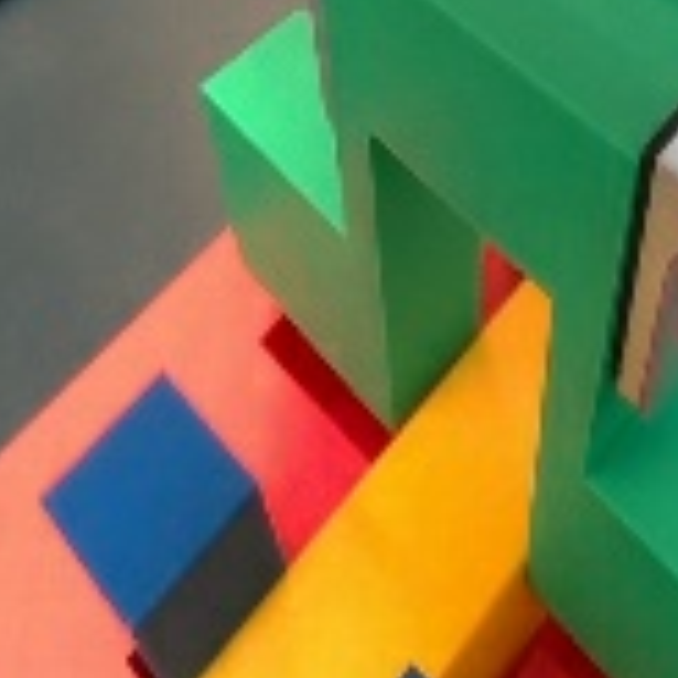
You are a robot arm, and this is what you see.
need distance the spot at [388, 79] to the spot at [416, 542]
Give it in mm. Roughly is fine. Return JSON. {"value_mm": 78}
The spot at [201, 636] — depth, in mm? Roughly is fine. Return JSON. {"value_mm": 174}
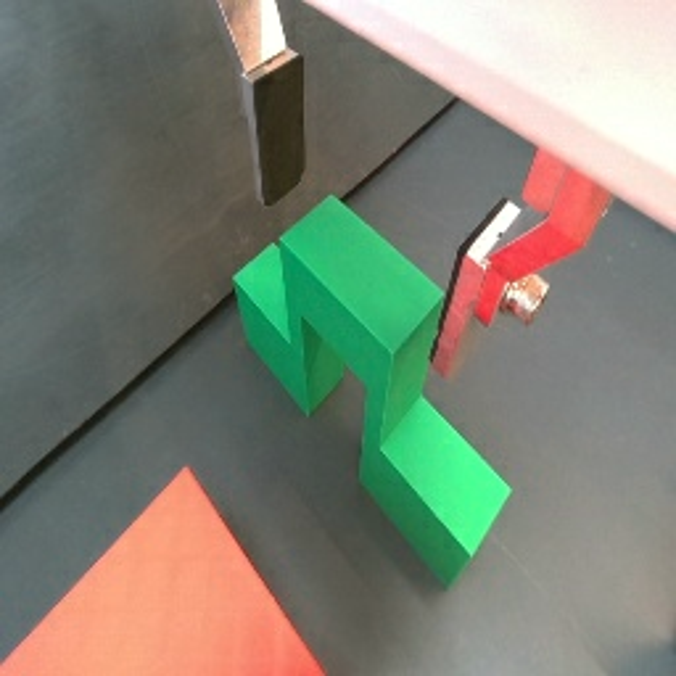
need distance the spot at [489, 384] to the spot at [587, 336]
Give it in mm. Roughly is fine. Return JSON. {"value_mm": 76}
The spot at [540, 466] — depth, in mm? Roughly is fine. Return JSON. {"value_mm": 229}
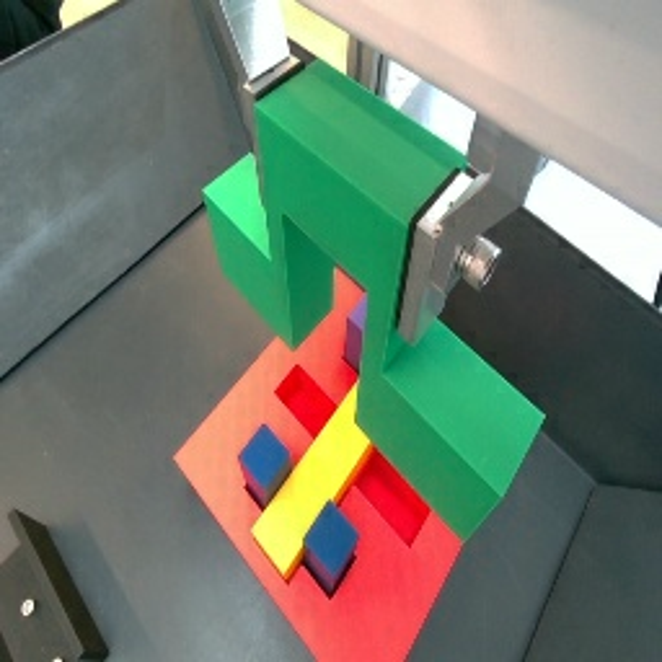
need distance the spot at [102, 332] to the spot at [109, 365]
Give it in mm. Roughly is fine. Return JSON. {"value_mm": 40}
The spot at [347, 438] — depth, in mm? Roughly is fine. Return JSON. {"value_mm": 353}
